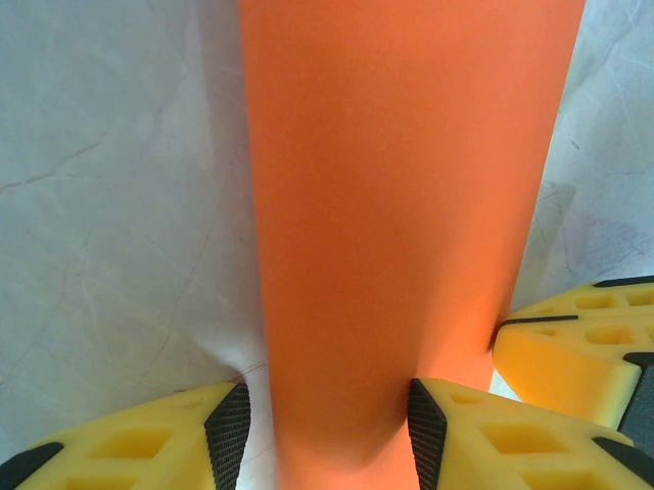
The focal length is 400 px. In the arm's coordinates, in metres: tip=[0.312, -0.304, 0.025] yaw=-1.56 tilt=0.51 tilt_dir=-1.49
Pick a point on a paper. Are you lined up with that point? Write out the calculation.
Paper: pixel (399, 204)
Going straight down, the gripper lands at: (321, 394)
Offset right in the image ≈ 0.018 m
Offset up in the image ≈ 0.044 m
Image right, in the arm's axes = (cos(yaw), sin(yaw)) = (cos(-1.56), sin(-1.56)) = (0.011, -1.000)
Image up, in the arm's axes = (-sin(yaw), cos(yaw)) = (1.000, 0.011)
Move = offset right * image right + offset up * image up = 0.018 * (0.011, -1.000) + 0.044 * (1.000, 0.011) = (0.044, -0.018) m
New position = tip + move = (0.312, -0.304) + (0.044, -0.018) = (0.356, -0.322) m
Length of the move = sqrt(0.044^2 + (-0.018)^2) = 0.048 m
Lined up (within 0.02 m)? 0.048 >= 0.02, so no
